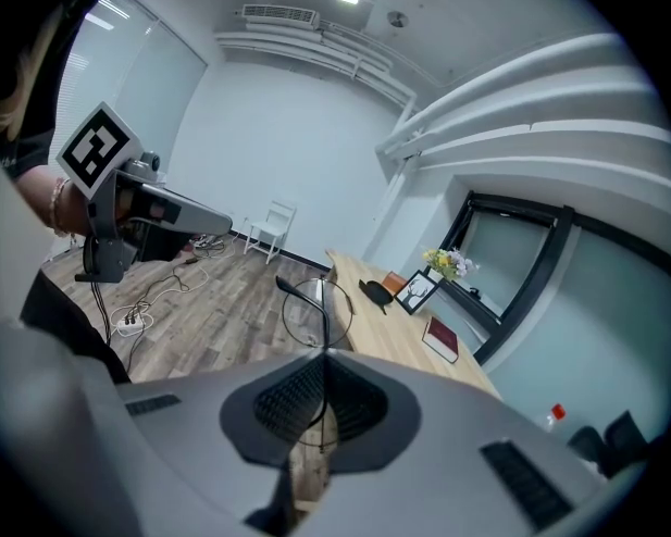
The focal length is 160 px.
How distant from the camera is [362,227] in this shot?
241.5cm

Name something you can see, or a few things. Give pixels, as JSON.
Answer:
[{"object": "glasses", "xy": [312, 308]}]

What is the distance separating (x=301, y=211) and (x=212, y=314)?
5.719 feet

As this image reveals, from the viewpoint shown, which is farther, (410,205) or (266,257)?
(266,257)

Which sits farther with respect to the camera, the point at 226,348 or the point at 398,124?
the point at 398,124

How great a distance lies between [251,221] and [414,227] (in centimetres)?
217.7

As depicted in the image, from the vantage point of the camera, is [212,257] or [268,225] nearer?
[212,257]

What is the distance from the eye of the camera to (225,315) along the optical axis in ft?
3.613

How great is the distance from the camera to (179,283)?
3.543 ft

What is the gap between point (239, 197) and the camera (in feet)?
6.801

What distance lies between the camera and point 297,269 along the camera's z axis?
92.24 inches

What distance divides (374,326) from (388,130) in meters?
2.611

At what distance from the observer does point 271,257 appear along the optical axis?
7.075 feet

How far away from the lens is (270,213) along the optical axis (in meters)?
2.216

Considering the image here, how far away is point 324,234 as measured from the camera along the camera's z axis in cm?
241.2

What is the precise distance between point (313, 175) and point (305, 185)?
7.09 inches

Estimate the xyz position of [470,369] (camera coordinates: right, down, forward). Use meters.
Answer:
(0.580, 0.427, 0.524)

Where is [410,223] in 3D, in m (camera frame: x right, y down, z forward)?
(0.812, -0.489, 1.664)
